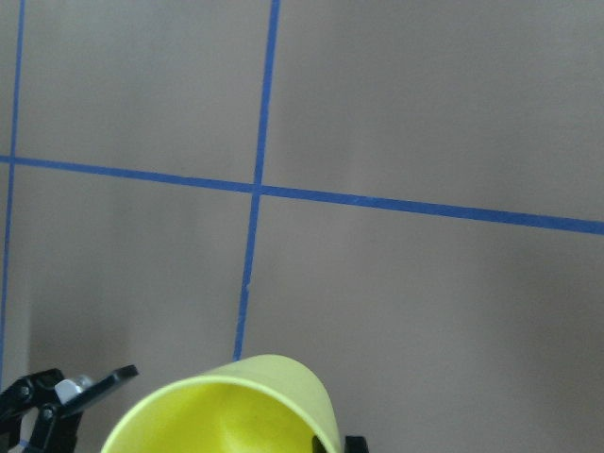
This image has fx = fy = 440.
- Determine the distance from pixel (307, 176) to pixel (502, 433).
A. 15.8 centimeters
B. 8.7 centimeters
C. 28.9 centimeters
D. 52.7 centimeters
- C
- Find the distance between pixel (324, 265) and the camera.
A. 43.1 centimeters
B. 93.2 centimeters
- A
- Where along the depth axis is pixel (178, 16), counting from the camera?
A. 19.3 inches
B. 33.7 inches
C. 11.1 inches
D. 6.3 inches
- A
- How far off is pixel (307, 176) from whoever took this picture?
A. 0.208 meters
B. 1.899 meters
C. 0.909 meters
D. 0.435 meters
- D
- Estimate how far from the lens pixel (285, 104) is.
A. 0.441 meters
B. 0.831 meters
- A
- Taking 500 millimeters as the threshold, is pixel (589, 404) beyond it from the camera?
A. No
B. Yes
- A
